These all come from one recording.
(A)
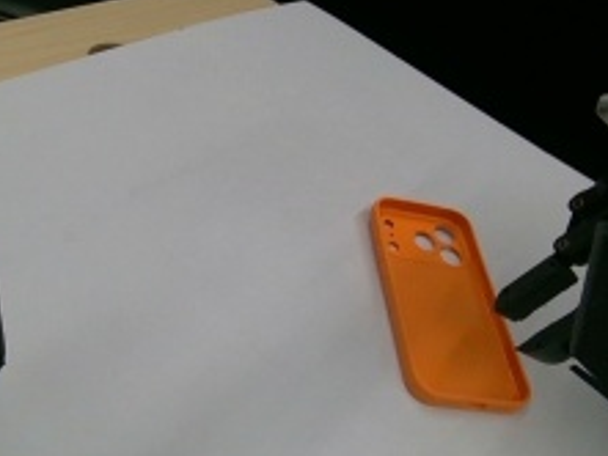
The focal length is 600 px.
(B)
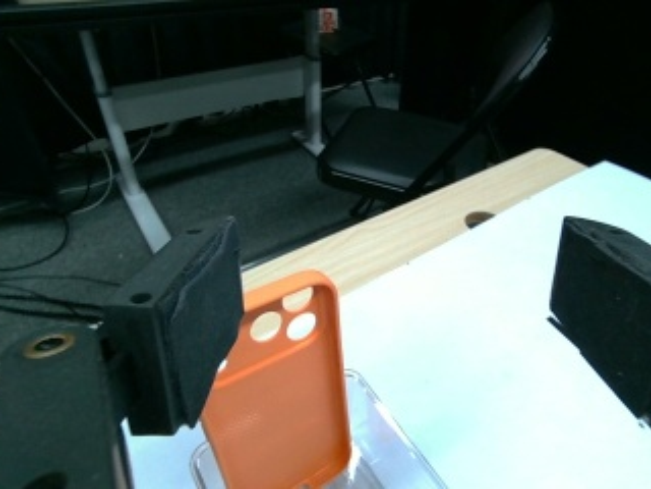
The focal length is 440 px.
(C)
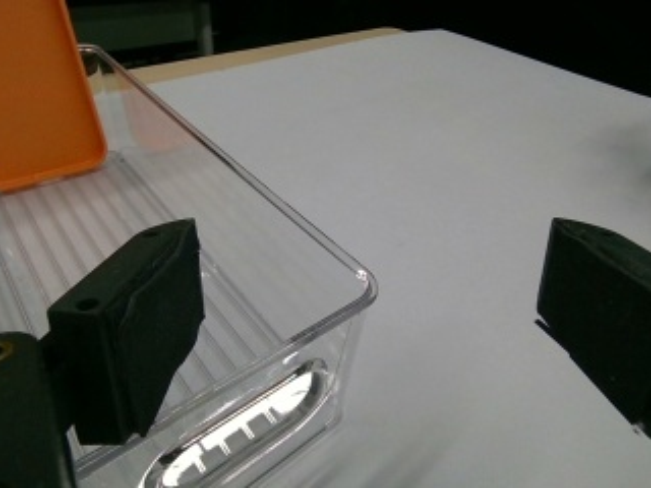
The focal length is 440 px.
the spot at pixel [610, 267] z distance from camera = 0.078 m
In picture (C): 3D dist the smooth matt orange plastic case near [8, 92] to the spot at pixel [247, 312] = 0.189 m
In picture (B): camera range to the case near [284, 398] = 0.237 m
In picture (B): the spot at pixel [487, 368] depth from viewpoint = 0.342 m
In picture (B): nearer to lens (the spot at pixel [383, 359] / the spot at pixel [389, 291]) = The spot at pixel [383, 359]
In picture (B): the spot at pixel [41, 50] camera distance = 1.465 m
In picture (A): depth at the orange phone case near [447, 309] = 0.385 m
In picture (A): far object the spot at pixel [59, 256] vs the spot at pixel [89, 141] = The spot at pixel [89, 141]
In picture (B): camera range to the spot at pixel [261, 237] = 1.460 m
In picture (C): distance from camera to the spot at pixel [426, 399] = 0.187 m
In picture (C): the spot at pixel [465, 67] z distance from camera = 0.541 m
